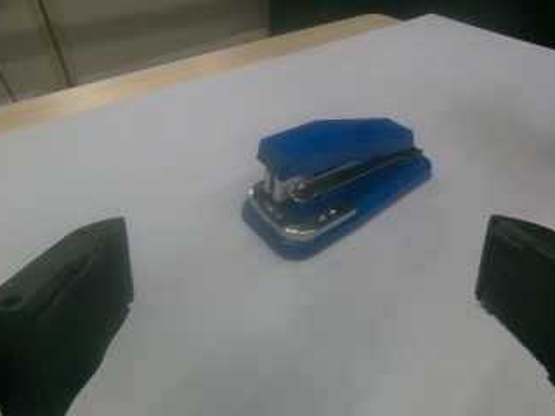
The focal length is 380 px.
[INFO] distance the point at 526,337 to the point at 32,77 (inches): 59.1
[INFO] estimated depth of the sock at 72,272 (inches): no sock in view
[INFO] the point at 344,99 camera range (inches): 13.9
